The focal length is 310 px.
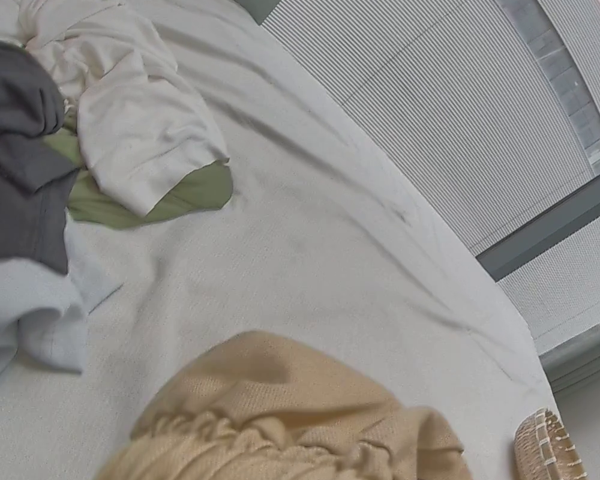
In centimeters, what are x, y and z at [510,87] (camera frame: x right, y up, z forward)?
(72.1, 61.8, 95.8)

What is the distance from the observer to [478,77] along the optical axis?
979 millimetres

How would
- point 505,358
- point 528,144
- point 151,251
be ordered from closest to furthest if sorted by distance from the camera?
point 151,251
point 505,358
point 528,144

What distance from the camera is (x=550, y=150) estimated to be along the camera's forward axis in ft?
3.312

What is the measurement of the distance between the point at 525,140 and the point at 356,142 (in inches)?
29.57

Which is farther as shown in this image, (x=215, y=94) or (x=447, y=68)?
(x=447, y=68)

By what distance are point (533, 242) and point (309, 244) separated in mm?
1207

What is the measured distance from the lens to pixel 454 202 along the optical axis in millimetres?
1211

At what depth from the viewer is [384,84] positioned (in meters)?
1.071

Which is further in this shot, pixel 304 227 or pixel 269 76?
pixel 269 76

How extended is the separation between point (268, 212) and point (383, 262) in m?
0.199

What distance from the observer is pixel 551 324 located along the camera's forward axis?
120.7 cm

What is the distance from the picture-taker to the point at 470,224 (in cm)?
124.1

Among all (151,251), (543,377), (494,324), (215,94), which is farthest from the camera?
(543,377)

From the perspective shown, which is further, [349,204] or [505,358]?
[505,358]

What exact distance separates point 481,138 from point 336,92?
0.567 m

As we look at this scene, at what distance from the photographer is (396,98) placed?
108.4 cm

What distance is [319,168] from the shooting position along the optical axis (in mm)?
513

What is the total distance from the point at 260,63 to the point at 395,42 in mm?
594

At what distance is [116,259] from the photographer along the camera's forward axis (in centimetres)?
20.7

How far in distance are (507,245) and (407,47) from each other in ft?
3.026

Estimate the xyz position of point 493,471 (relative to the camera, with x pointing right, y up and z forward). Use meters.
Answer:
(0.246, -0.304, 0.279)

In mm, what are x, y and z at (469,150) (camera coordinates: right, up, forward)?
(632, 380, 1105)
